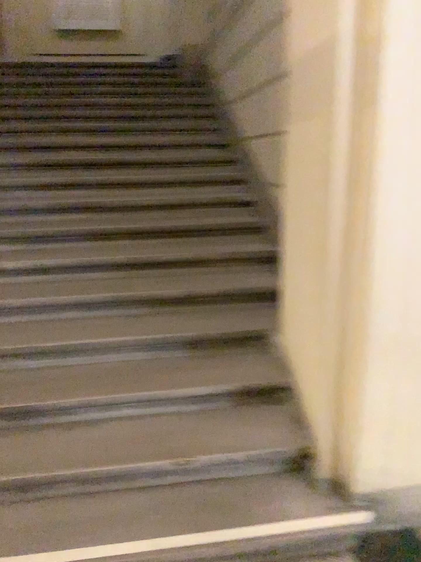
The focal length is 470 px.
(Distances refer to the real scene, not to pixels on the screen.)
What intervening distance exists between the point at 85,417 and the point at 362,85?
1.73 m

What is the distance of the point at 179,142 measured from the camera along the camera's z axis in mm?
4145

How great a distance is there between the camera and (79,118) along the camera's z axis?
451 cm

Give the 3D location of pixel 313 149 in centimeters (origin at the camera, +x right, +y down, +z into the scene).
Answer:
(36, -46, 166)

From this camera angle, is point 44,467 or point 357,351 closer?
point 357,351

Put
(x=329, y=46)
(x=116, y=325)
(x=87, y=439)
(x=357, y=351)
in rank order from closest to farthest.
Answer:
(x=329, y=46) → (x=357, y=351) → (x=87, y=439) → (x=116, y=325)

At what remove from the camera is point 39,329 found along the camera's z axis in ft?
8.07

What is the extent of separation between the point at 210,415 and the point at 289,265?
0.78 metres

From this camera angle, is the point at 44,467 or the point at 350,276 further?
the point at 44,467

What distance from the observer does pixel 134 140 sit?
416 cm

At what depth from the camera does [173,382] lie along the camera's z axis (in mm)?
2205

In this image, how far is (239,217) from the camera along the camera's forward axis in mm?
3227

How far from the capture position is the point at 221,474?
1934 mm

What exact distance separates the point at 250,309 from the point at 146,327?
56 centimetres

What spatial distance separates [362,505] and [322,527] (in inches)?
8.3

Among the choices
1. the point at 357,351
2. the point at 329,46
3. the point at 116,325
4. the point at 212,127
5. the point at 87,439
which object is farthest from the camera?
the point at 212,127

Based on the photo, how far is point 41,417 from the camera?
2.11 m

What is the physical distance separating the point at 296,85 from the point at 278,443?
1.42m

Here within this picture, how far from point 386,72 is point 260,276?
148cm

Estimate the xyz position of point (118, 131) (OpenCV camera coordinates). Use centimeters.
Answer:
(-85, -135, 429)

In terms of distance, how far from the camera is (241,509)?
177 cm

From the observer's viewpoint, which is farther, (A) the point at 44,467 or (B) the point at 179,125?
(B) the point at 179,125

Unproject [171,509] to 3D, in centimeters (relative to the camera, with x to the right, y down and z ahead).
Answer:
(-15, 87, 178)
